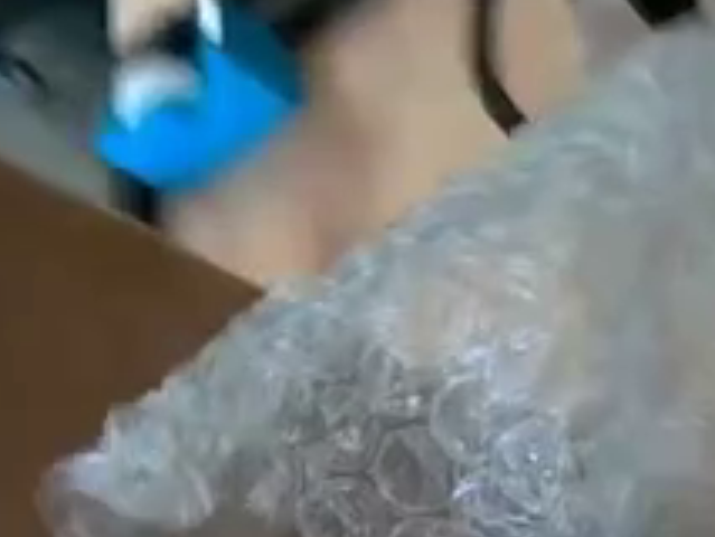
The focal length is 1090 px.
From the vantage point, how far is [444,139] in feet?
1.904

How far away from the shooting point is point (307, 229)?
629 mm

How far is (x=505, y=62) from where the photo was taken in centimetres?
57.1

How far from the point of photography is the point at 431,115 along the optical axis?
1.951ft
